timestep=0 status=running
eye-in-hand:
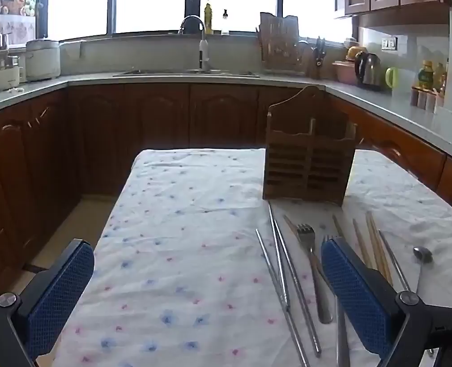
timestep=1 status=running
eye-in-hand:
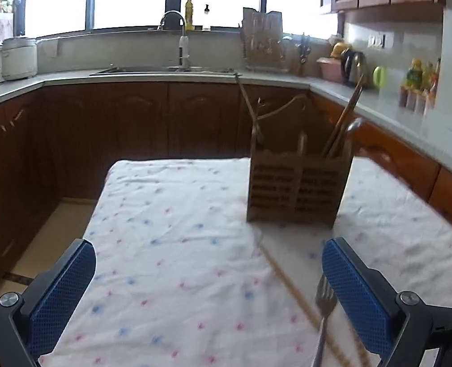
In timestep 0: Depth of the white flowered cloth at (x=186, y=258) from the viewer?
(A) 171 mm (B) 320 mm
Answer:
(B)
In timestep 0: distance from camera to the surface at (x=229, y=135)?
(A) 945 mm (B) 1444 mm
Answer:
(B)
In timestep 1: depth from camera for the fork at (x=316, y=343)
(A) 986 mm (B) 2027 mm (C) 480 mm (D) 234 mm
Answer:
(D)
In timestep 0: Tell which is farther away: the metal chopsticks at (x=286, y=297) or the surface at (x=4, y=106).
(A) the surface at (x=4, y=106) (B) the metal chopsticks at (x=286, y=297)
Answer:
(A)
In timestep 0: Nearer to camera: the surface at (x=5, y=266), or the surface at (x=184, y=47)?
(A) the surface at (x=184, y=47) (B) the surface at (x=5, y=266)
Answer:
(B)
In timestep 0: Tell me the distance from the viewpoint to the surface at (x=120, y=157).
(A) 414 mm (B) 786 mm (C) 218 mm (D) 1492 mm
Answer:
(D)
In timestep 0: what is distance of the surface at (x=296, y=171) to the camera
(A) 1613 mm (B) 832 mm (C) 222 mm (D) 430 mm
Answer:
(D)
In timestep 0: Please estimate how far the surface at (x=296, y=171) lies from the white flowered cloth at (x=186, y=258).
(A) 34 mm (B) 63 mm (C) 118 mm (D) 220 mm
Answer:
(D)
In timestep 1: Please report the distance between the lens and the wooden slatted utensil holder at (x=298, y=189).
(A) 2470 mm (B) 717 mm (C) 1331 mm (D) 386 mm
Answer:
(D)
